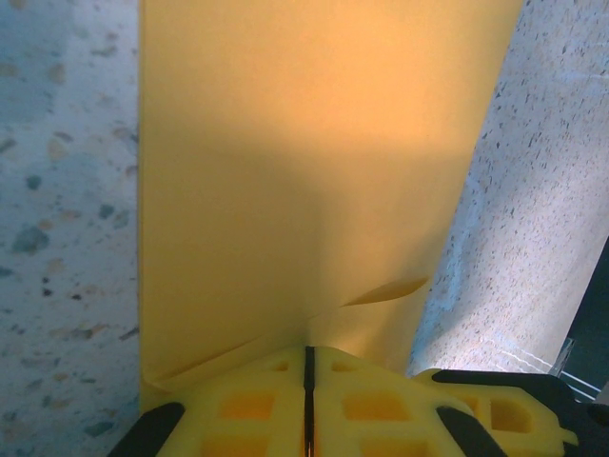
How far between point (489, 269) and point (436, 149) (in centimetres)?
9.8

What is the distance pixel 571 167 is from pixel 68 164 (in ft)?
0.833

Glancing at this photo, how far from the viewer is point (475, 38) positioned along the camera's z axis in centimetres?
9.7

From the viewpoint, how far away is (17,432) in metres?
0.052

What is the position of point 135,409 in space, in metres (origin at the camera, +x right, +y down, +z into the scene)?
(-0.030, 0.032, 0.065)

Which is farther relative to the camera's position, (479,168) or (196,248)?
(479,168)

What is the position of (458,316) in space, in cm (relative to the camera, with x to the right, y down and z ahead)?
(6.9, 4.0, 16.6)

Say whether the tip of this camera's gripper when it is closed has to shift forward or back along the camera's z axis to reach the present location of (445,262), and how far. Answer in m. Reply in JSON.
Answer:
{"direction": "forward", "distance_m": 0.042}

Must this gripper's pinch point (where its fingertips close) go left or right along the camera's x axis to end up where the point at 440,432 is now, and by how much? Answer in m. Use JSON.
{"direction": "right", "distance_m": 0.019}

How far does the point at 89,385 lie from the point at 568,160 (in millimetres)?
245

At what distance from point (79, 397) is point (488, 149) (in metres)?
0.134

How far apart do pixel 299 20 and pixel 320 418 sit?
65 millimetres

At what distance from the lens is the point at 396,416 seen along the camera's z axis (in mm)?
65

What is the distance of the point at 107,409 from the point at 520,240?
19.8cm

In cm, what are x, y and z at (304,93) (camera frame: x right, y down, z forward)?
(0.0, -2.4, 6.6)

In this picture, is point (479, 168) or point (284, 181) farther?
point (479, 168)

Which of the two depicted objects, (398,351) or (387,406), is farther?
(398,351)

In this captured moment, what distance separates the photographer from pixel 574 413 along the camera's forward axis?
0.326ft

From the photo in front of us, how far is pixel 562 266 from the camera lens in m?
0.307

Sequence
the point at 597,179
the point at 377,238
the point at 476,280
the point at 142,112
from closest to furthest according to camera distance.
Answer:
the point at 142,112, the point at 377,238, the point at 476,280, the point at 597,179

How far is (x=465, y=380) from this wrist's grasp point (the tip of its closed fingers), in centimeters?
5.7

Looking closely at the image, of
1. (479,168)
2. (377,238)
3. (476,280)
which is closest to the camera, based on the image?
(377,238)

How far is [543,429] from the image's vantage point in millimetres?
96

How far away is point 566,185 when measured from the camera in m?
0.223

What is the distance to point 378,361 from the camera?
0.122 m

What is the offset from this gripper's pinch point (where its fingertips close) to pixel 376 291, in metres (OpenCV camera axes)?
(0.019, -0.016, 0.013)

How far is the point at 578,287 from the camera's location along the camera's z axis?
41.7 cm
